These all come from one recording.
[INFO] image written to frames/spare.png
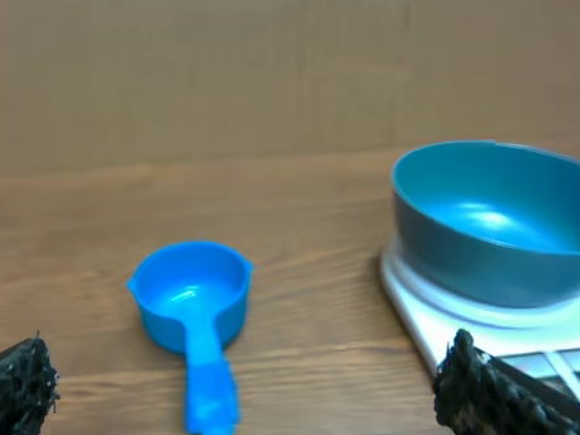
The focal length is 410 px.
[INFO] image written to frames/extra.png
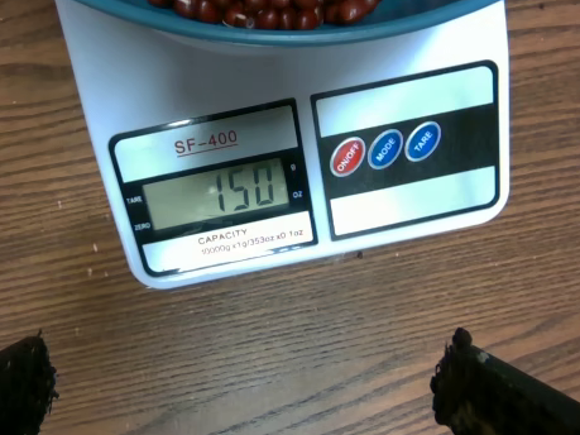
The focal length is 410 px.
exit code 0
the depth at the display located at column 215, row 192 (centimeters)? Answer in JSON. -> {"result_cm": 15.1}
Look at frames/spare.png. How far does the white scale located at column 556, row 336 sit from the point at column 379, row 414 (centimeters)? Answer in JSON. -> {"result_cm": 13.7}
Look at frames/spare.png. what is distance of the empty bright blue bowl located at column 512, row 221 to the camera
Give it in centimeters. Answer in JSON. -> {"result_cm": 38.4}
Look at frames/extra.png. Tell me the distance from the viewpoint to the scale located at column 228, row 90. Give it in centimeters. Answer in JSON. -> {"result_cm": 14.2}
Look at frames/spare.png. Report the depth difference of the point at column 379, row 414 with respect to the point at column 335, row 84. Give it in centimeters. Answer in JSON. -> {"result_cm": -33.1}
